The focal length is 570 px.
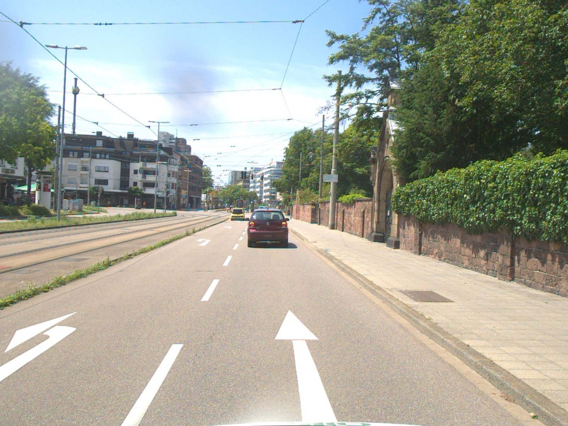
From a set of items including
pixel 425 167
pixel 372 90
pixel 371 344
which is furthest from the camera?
pixel 372 90

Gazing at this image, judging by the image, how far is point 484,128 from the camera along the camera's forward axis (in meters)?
18.9

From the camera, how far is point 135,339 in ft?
21.7

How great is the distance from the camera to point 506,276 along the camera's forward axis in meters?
12.1

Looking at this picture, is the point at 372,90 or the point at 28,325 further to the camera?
the point at 372,90

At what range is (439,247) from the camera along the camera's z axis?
55.7 feet

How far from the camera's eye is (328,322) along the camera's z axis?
25.1 feet

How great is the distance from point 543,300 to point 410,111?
34.2ft

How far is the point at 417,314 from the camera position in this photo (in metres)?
7.88

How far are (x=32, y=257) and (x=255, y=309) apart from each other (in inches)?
369

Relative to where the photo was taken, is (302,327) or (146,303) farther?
(146,303)

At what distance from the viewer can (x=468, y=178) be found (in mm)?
13495

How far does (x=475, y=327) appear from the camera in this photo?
6980mm

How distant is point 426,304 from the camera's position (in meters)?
8.72

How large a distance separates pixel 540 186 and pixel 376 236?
1540 centimetres

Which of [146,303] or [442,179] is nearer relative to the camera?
[146,303]

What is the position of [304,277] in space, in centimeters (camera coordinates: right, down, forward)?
(45, 136, 1266)

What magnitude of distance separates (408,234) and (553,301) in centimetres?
1135

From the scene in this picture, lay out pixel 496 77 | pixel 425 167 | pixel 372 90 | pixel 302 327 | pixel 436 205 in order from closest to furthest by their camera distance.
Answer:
1. pixel 302 327
2. pixel 496 77
3. pixel 436 205
4. pixel 425 167
5. pixel 372 90

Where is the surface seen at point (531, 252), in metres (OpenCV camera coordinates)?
(4.89, 0.75, 11.26)

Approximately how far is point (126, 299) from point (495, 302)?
5901 mm

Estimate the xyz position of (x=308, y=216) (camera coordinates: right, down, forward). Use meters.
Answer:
(2.55, 0.33, 59.63)

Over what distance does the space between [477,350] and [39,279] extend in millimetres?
8605
